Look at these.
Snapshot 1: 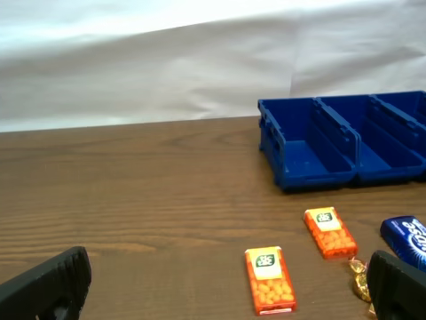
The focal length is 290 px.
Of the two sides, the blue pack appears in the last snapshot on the right.
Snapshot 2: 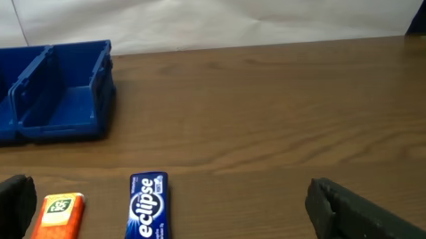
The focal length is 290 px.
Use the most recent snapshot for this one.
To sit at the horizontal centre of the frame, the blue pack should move right.
